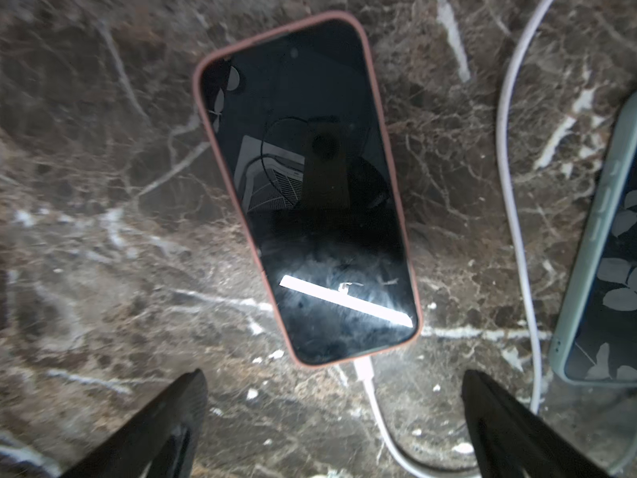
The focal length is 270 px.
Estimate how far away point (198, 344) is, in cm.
15.2
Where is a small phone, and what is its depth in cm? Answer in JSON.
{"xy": [287, 90], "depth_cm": 11.3}
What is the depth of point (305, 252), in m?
0.13
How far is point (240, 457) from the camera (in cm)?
17.3
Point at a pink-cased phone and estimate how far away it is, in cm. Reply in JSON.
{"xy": [332, 15], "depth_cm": 10.7}
